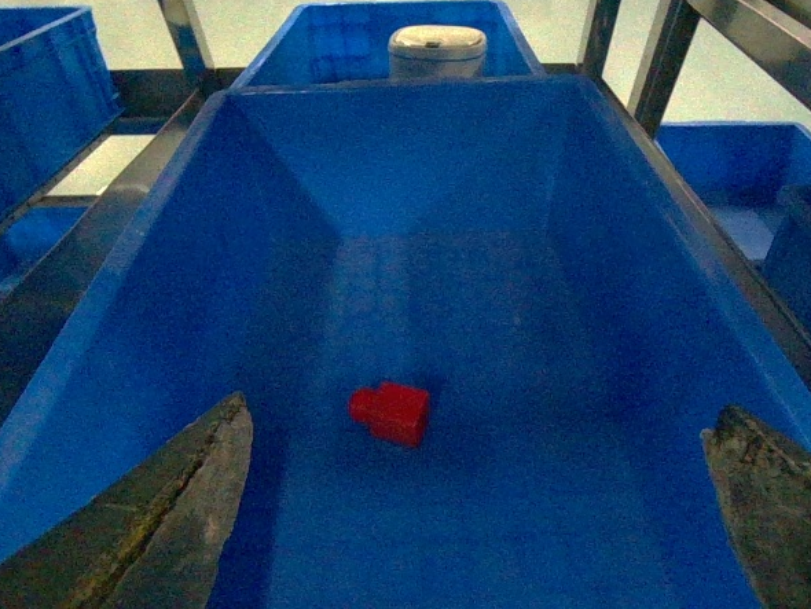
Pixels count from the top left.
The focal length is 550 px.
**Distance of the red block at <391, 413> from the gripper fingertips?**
31 centimetres

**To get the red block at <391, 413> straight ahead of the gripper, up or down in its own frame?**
down

